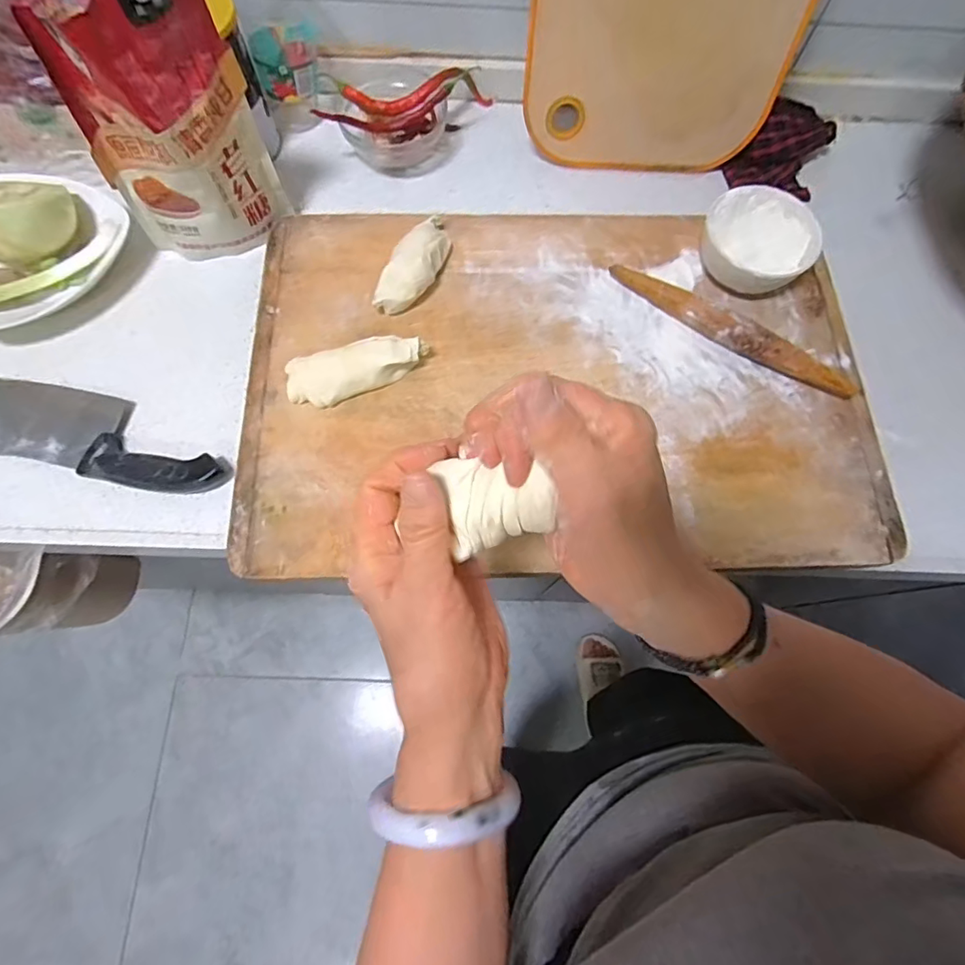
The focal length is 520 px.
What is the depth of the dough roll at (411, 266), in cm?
53.3
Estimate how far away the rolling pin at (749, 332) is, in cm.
51.8
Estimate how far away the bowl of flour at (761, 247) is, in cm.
53.7
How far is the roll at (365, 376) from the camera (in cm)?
49.6
